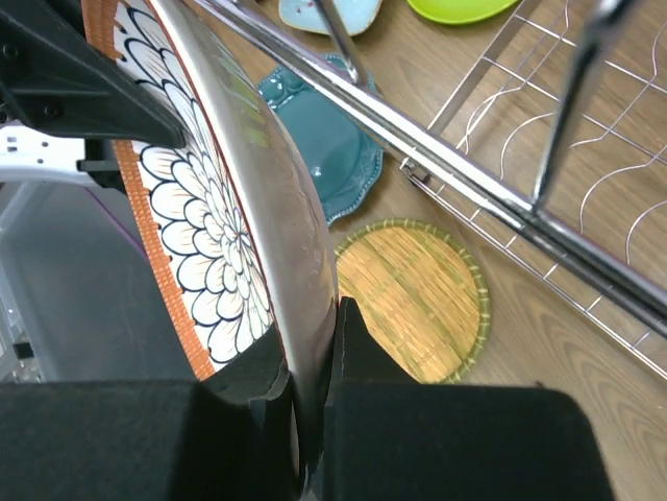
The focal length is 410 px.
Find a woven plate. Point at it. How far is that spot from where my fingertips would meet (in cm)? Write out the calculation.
Where the fingertips would meet: pixel (319, 307), depth ≈ 14.9 cm
Woven plate: pixel (418, 286), depth ≈ 40.9 cm
Forward = object depth - fingertip depth = 40.9 - 14.9 = 26.0 cm
Right of the fingertips ≈ 8.8 cm
Down from the fingertips ≈ 1.4 cm
Straight-line distance = sqrt(forward^2 + right^2 + down^2) = sqrt(26.0^2 + 8.8^2 + 1.4^2) = 27.5 cm
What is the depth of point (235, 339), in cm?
22.6
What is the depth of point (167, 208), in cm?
23.6
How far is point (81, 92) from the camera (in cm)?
18.5
